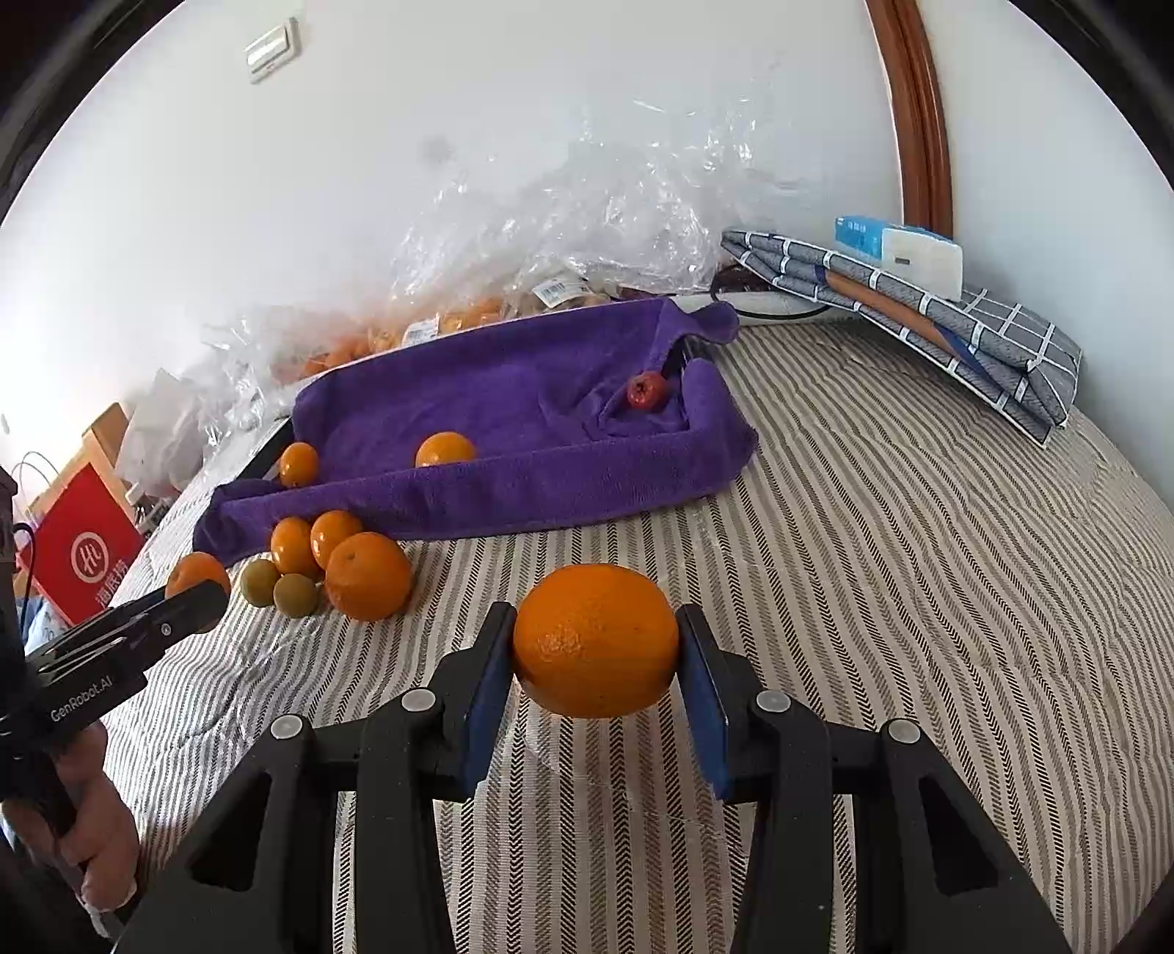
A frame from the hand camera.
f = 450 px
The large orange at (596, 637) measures 3.8 centimeters across.
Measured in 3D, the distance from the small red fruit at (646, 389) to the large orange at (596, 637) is 17.8 centimeters.
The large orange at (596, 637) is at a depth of 9.7 centimeters.
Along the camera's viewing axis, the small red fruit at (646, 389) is 24.6 centimeters out.
